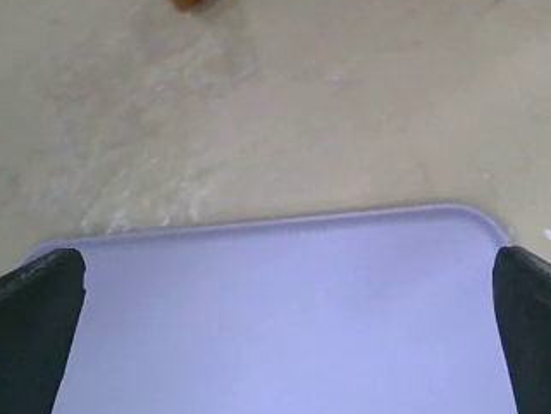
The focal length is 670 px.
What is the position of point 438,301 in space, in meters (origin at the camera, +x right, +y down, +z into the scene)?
(0.093, 0.053, 0.382)

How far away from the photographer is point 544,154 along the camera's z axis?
1.231ft

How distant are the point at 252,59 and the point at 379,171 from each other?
0.108 m

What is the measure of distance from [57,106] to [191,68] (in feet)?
0.314

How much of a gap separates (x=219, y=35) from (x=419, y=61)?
5.07 inches

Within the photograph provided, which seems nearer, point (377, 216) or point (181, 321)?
point (377, 216)

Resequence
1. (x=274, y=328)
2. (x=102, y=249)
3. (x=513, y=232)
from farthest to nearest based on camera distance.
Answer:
(x=102, y=249) > (x=274, y=328) > (x=513, y=232)

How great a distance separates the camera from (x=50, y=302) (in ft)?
0.441

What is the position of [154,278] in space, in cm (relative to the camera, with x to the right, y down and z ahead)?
(-7.4, 4.3, 42.4)

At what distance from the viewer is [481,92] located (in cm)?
38.6

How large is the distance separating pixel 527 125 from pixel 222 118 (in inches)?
7.30

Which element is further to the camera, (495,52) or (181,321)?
(181,321)

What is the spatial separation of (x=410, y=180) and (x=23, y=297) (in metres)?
0.299

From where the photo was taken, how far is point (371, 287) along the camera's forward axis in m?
0.391

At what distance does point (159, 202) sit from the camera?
0.429 meters

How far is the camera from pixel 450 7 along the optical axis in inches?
15.49

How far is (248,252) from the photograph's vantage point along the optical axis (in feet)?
1.346

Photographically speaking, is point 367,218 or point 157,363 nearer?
point 367,218

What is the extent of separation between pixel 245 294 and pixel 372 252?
8.0cm

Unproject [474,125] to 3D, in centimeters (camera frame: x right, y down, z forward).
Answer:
(11.7, -4.8, 38.6)

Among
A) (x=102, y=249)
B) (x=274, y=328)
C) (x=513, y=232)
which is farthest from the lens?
(x=102, y=249)

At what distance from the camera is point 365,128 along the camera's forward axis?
0.401m

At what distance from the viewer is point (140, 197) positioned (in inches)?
17.03
